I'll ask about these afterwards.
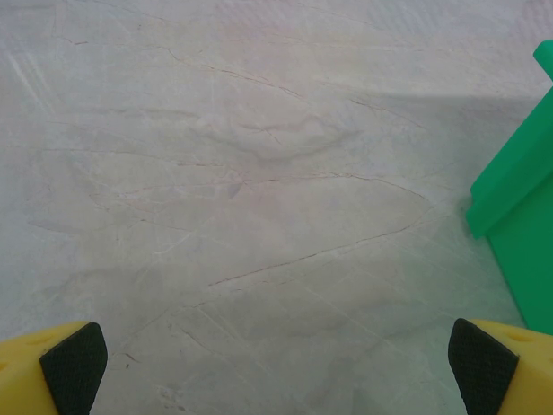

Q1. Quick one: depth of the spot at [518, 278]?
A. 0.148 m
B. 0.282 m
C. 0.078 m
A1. A

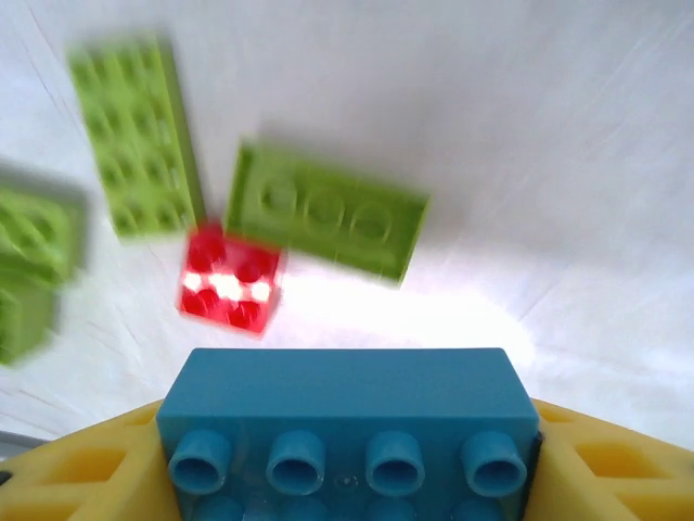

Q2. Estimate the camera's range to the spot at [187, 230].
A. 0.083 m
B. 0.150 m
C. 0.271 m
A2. B

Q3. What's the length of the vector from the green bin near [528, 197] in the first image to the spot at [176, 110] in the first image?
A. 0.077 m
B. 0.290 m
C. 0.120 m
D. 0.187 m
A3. D

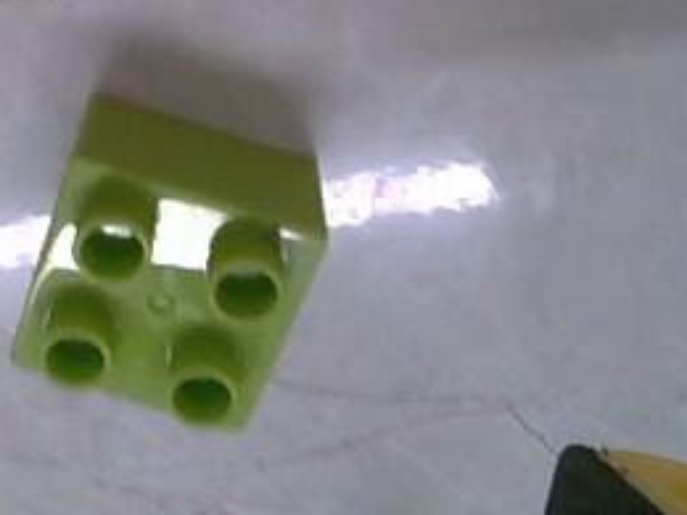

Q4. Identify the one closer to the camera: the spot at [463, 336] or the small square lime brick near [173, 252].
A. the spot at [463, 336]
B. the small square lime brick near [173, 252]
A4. B

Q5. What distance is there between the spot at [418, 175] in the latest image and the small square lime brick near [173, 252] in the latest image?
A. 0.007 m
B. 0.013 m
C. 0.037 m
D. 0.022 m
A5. C

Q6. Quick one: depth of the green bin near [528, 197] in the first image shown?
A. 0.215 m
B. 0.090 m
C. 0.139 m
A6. C

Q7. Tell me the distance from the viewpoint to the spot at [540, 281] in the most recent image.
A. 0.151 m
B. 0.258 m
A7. A

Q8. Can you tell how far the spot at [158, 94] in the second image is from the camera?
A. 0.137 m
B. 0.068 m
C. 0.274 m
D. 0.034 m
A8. A

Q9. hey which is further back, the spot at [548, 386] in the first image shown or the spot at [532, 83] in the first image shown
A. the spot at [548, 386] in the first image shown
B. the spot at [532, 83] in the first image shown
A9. B

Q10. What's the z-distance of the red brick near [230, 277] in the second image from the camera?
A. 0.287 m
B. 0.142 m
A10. B

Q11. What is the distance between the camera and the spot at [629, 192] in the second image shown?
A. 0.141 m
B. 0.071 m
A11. A

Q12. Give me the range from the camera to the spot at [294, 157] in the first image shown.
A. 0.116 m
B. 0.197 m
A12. B

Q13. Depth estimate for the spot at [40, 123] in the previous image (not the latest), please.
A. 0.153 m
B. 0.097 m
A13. A

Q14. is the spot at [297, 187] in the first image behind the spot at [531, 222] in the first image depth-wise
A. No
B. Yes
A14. B

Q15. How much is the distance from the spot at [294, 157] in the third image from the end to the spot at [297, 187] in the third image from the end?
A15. 0.021 m

